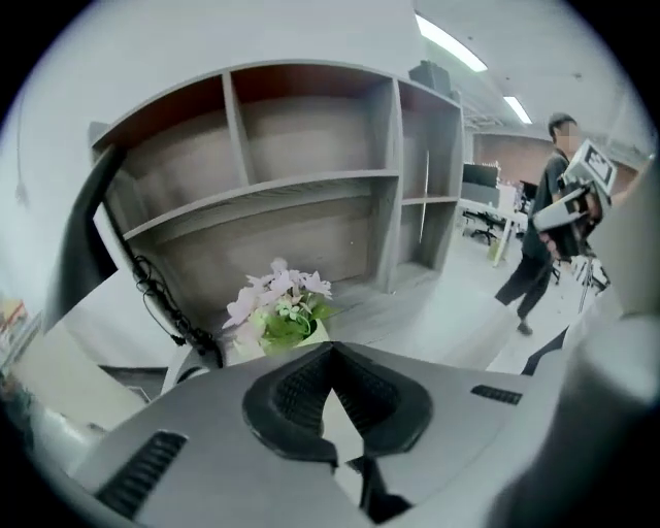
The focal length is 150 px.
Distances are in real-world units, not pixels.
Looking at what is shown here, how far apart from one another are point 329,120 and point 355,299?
496 millimetres

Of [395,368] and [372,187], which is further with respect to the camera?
[372,187]

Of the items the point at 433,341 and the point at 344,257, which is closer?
the point at 433,341

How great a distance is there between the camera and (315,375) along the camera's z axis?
0.286ft

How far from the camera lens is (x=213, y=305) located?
1.422 ft

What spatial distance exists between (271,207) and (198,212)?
178mm

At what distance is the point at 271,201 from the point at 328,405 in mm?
448

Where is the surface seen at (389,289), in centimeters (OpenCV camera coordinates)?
(17.9, 7.5, 45.5)

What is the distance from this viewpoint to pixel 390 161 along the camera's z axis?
0.30 m

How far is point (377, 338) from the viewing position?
34.0 cm

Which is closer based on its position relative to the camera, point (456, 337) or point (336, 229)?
point (456, 337)

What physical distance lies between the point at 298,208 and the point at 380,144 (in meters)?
0.26

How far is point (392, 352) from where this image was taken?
30.7 centimetres

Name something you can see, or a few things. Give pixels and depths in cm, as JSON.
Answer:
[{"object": "flowers", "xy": [277, 306], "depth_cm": 23.3}]

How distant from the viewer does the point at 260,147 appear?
29.1cm

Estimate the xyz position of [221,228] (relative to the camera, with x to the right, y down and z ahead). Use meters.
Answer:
(-0.282, -0.094, 0.347)

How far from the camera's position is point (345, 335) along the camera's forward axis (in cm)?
35.7

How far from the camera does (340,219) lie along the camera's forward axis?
1.455 feet
